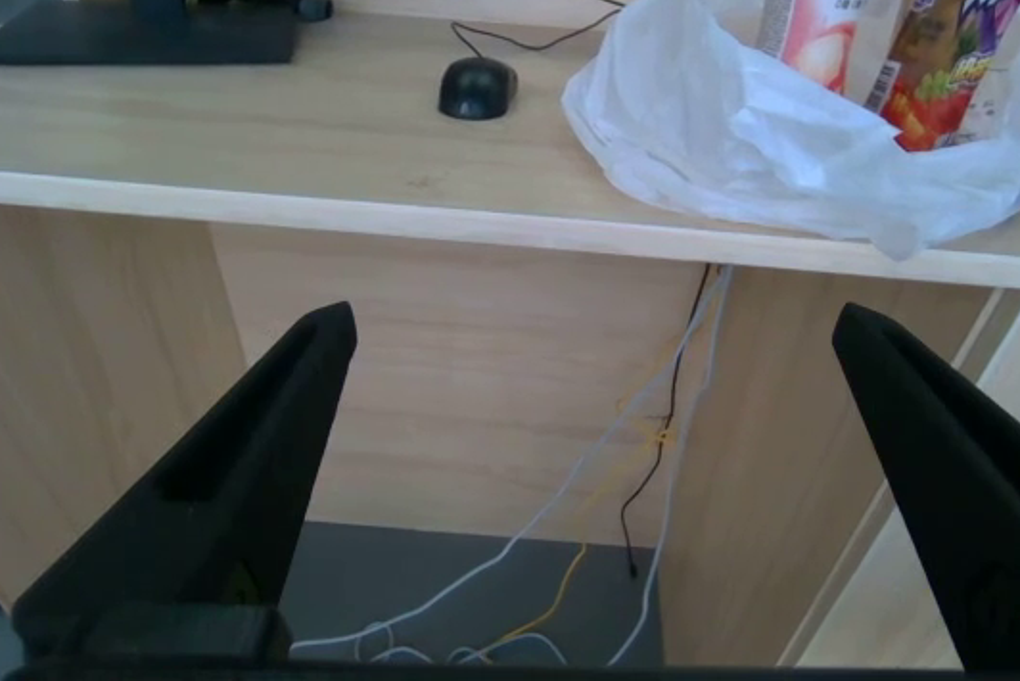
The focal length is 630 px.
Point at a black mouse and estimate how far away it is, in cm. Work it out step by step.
Pixel: (480, 79)
Opposite edges: (441, 89), (516, 89)
Size in the image = 516 - 441 = 75 px
Actual size: about 5.8 cm
Depth = focal length * actual size / size in the image = 630 * 5.8 / 75 = 48.7 cm
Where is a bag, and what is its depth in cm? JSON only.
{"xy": [714, 133], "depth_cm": 30.5}
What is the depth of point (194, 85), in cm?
49.4
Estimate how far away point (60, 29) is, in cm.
54.9
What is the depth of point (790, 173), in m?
0.28
